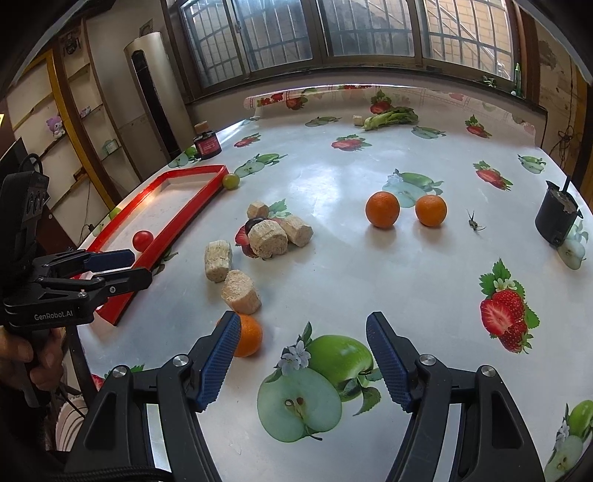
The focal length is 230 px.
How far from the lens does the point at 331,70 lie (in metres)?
1.02

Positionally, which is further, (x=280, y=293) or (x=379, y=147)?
(x=379, y=147)

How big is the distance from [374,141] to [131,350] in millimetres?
485

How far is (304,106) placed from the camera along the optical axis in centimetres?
58.5

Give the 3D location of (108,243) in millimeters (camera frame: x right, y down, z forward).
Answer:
(-371, -23, 318)

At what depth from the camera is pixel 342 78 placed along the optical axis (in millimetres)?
1040

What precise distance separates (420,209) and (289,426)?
0.743 ft

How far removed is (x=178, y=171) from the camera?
1.305 feet

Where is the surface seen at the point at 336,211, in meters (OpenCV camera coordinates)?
(0.039, -0.051, 0.257)

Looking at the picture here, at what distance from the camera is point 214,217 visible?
298 millimetres

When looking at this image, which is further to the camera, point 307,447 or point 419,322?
point 419,322

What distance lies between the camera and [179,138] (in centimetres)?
163.5

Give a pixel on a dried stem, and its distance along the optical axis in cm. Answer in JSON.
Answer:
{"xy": [473, 222], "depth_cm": 20.6}

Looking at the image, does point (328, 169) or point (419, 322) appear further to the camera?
point (328, 169)

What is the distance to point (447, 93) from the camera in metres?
0.38

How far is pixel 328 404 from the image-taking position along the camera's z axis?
0.425ft

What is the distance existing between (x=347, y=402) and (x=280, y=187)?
275 millimetres

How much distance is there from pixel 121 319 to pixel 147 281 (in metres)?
0.12

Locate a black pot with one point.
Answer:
[555, 219]
